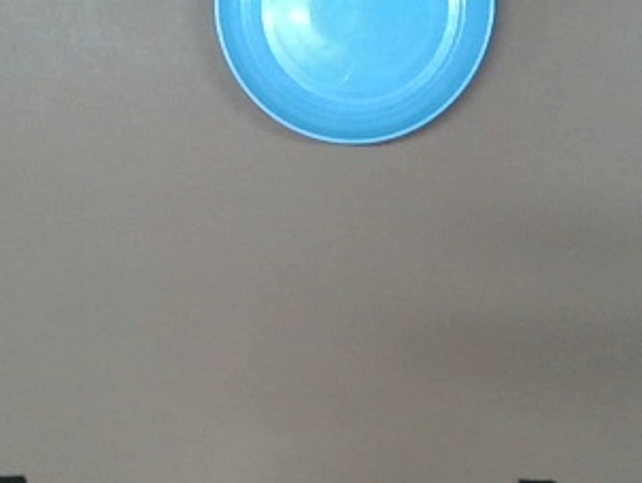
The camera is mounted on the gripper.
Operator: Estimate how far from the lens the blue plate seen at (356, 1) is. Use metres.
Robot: I'd estimate 0.600 metres.
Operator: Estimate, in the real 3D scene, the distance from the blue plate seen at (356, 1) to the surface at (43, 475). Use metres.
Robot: It comes to 0.453 metres.
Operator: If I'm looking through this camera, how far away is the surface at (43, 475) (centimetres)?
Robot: It's about 67.8 centimetres away.
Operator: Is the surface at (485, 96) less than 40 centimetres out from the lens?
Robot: no
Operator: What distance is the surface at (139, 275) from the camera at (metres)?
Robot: That's 0.647 metres.
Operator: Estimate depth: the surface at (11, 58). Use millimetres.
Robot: Roughly 622 millimetres from the viewpoint.
